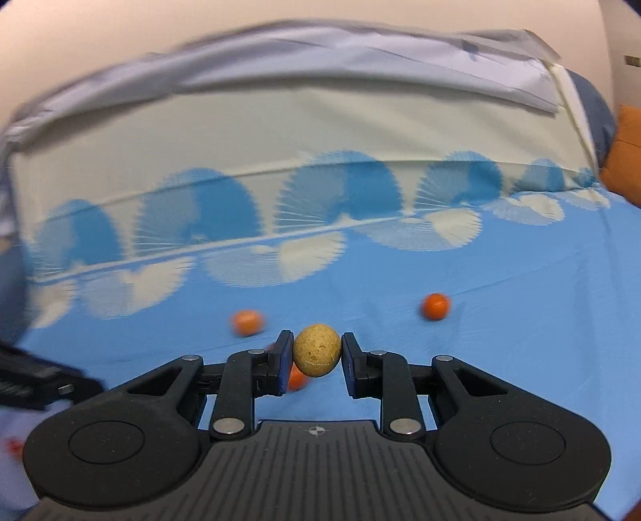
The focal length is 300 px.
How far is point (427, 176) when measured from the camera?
0.61 metres

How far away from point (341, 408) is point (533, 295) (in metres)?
0.32

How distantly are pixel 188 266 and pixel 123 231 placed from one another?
0.17 meters

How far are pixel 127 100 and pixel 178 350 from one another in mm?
499

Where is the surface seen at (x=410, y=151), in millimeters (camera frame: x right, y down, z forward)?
(197, -252, 590)

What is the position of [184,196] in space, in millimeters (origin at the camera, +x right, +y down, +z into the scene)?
(-267, -143, 543)

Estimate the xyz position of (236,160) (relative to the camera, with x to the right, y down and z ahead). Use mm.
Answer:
(-161, -210, 544)

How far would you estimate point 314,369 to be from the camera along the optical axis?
4.87 inches

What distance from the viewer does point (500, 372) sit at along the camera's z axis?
0.874 ft

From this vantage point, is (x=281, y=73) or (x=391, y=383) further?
(x=281, y=73)

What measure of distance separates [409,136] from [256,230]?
1.257 ft

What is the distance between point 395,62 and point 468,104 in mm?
211

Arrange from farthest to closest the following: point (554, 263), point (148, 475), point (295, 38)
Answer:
point (295, 38), point (554, 263), point (148, 475)

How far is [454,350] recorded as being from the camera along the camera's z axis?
30.8 centimetres

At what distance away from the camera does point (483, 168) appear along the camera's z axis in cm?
62.0

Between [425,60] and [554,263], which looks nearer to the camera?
[554,263]

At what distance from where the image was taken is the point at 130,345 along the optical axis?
383mm

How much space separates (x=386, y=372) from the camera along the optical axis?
0.281ft

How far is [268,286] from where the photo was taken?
47.4cm

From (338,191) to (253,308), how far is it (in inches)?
11.98

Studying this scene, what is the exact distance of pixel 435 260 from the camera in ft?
1.54

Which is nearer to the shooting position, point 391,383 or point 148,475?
point 148,475

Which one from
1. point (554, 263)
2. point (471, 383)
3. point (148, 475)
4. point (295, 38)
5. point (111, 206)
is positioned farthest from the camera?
point (111, 206)
